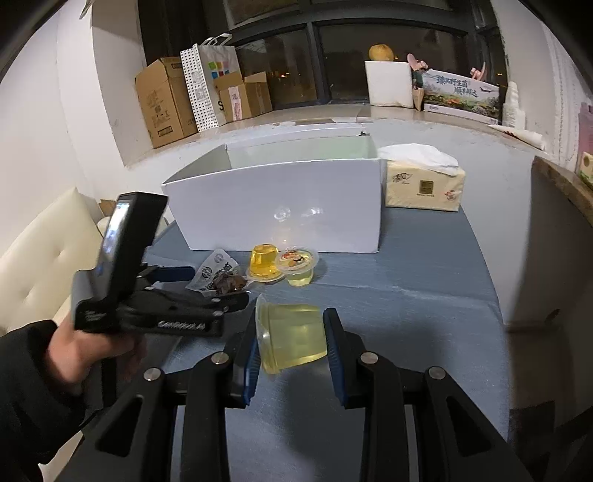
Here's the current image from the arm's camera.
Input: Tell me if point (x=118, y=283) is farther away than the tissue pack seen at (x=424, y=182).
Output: no
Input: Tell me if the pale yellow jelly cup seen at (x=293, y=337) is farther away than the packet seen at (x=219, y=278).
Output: no
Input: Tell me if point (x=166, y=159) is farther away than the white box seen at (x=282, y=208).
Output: yes
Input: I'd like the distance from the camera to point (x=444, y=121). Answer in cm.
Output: 37.7 centimetres
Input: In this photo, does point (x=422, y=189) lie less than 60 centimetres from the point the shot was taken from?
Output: yes
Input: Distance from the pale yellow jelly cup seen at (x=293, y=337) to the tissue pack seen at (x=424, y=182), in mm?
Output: 317 millimetres
